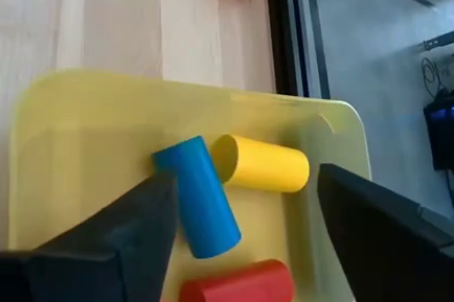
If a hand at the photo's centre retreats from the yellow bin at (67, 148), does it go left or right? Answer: right
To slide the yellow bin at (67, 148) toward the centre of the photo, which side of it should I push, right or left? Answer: left
